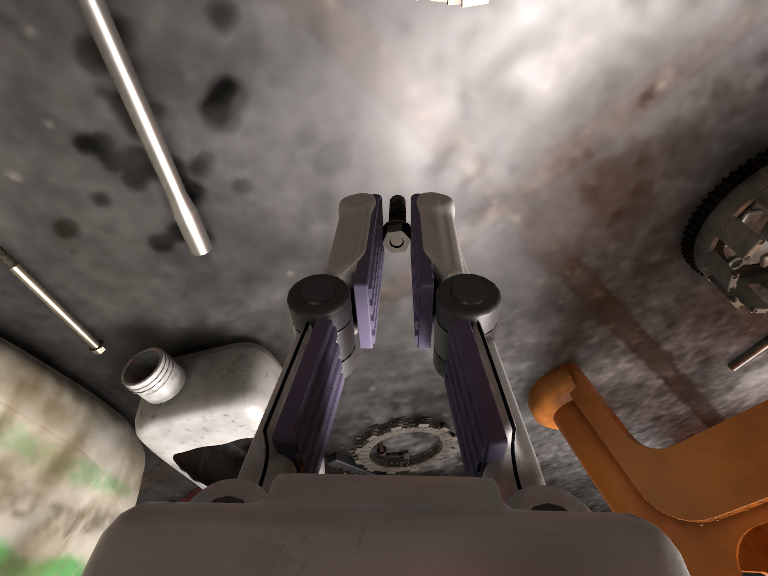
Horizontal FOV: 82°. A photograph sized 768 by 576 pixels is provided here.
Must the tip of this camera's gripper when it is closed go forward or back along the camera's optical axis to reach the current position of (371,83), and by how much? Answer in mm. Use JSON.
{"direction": "forward", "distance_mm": 91}

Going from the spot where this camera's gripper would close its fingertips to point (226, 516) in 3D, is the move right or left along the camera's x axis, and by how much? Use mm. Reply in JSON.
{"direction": "left", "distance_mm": 23}

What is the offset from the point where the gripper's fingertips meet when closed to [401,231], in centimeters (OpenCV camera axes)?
(0.2, -0.6, 0.2)

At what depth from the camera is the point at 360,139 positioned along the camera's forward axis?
0.811ft

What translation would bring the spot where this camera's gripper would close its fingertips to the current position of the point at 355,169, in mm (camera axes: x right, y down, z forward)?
(-21, -59, 124)

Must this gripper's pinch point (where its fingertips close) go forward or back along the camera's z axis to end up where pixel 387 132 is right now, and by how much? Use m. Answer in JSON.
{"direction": "forward", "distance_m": 0.111}

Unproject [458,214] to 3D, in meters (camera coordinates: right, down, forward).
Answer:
(0.050, -0.049, 0.294)

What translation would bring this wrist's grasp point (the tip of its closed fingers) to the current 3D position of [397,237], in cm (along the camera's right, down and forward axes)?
(0.0, -0.5, 0.4)

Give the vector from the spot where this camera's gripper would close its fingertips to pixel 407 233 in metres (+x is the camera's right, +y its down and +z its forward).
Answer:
(0.004, -0.006, 0.004)

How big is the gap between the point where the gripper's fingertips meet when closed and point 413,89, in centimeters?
13.4

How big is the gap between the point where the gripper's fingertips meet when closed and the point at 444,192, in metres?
0.156

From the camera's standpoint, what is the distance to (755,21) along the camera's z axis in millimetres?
232

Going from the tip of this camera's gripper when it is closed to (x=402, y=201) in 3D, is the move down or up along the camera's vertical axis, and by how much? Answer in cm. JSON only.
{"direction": "up", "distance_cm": 1.9}

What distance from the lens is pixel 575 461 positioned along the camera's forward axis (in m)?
0.637

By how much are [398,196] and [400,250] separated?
0.080ft

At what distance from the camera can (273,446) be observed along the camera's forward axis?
0.080m

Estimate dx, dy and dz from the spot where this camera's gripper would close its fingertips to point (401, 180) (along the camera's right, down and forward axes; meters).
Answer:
(0.007, -0.054, 0.134)

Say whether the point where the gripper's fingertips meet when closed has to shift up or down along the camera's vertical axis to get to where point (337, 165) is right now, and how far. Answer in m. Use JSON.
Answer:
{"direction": "up", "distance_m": 0.060}
